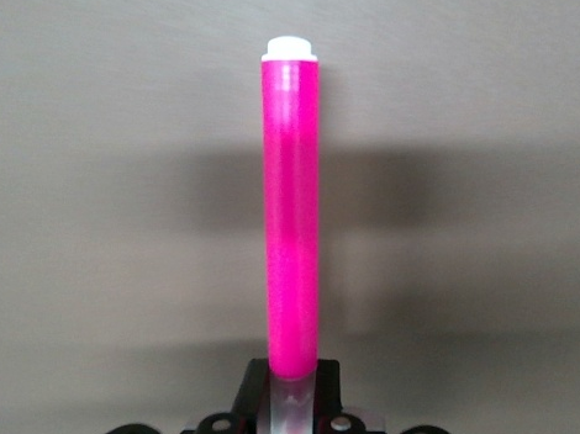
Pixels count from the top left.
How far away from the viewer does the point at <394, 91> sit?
About 15.2 centimeters.
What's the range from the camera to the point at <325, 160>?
About 15.9 centimeters.
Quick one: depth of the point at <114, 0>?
About 15.2 centimeters.
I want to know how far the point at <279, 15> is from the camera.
About 14.9 centimeters.
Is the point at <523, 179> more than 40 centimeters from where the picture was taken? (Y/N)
N.
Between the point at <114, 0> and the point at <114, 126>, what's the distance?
About 3.9 centimeters.
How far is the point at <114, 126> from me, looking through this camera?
About 16.2 centimeters.
